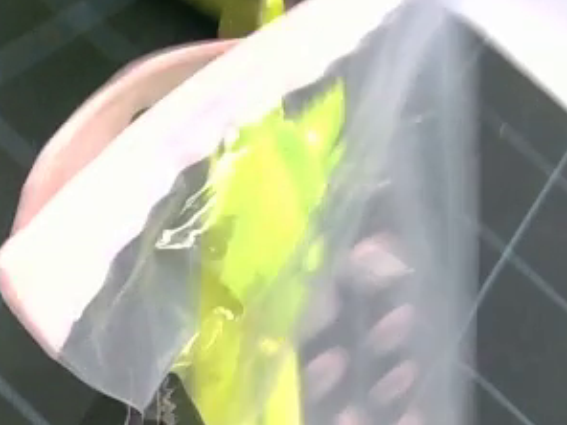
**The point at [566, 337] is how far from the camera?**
0.544m.

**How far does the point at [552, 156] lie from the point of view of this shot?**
0.645m.

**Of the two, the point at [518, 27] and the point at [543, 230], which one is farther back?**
The point at [518, 27].

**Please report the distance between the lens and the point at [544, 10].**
0.681m.

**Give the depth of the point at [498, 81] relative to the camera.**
0.665m.

